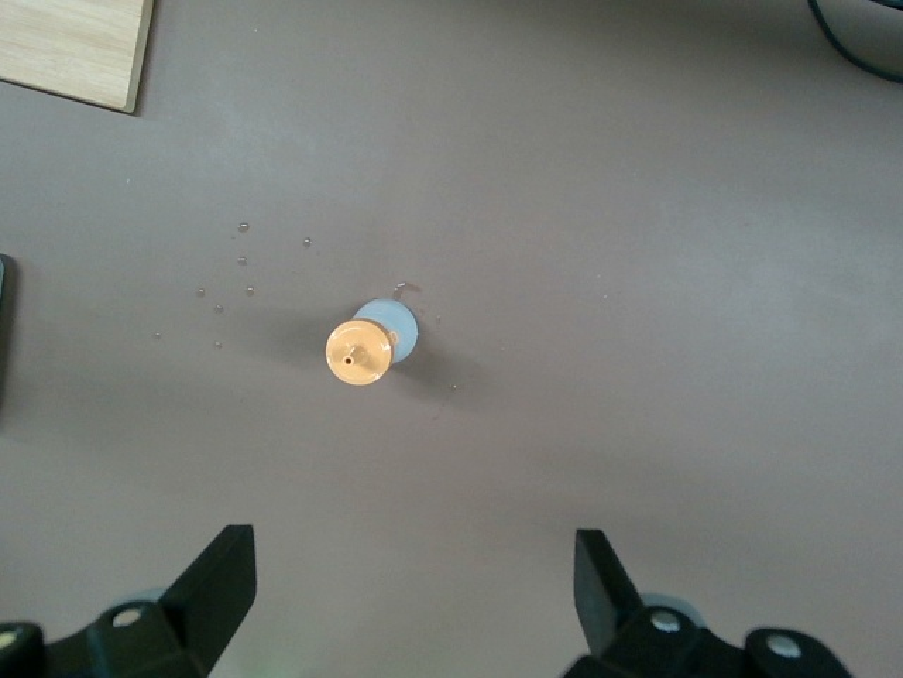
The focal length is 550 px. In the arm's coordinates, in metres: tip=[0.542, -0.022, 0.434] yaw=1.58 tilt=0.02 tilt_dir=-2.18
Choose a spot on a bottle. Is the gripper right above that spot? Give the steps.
Bottle: at (371, 346)
Going straight down, the gripper lands at: (448, 354)
Gap right in the image ~ -0.058 m
Gap up in the image ~ 0.028 m
Image right, in the arm's axes = (cos(yaw), sin(yaw)) = (cos(1.58), sin(1.58)) = (-0.009, 1.000)
Image up, in the arm's axes = (-sin(yaw), cos(yaw)) = (-1.000, -0.009)
Move = gap right * image right + gap up * image up = -0.058 * (-0.009, 1.000) + 0.028 * (-1.000, -0.009) = (-0.027, -0.058) m
Target = tip + move = (0.542, -0.022) + (-0.027, -0.058) = (0.515, -0.080) m
Length of the move = sqrt((-0.027)**2 + (-0.058)**2) = 0.064 m
Lined up (within 0.02 m)? 0.064 >= 0.02, so no
